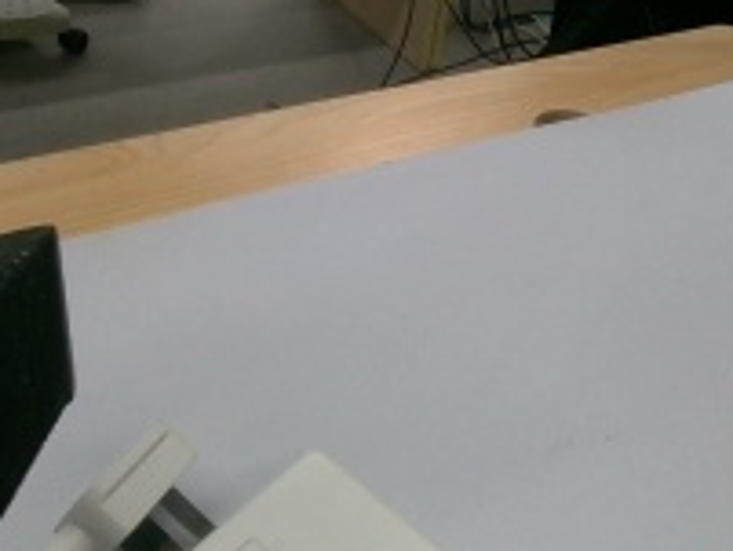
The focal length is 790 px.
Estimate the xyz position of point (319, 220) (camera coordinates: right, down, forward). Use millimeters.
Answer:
(-22, -25, 358)

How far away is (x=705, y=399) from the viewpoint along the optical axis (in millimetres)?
306

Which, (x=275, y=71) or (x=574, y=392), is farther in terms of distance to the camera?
(x=275, y=71)

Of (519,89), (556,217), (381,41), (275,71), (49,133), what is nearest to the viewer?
(556,217)

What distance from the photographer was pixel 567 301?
33.6 centimetres

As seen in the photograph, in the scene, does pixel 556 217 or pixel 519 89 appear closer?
pixel 556 217

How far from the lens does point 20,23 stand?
1564 mm

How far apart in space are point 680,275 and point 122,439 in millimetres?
245

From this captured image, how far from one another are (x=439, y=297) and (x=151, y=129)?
1.264m

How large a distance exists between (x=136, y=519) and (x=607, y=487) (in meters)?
0.153

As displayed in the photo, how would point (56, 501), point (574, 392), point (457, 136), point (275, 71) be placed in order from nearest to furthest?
point (56, 501)
point (574, 392)
point (457, 136)
point (275, 71)

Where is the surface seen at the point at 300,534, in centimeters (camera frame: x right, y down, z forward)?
(-1.8, 7.0, 21.9)

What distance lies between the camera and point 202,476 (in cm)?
25.7

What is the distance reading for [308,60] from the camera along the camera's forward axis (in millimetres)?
1744

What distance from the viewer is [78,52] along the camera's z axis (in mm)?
1675

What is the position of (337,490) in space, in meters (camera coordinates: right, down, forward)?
(-0.009, 0.061, 0.231)

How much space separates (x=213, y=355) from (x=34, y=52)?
1.602m

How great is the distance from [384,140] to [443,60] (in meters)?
1.345

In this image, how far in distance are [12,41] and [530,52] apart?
1.173 meters

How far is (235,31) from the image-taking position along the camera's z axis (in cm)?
182.5

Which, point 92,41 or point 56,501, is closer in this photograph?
point 56,501

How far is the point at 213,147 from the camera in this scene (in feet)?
1.403

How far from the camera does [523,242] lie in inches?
14.29
